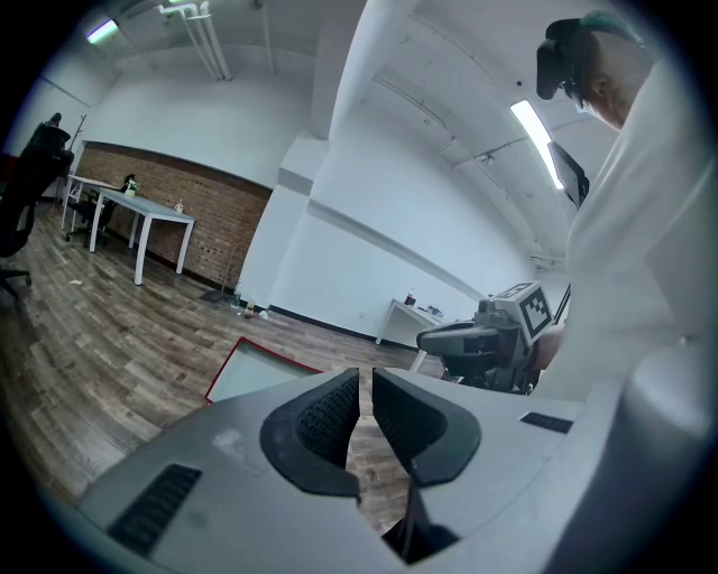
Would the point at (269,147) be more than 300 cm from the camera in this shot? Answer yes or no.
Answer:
no
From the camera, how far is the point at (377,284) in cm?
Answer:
That's 230 cm.
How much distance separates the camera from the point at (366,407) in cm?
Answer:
Somewhere near 112 cm.
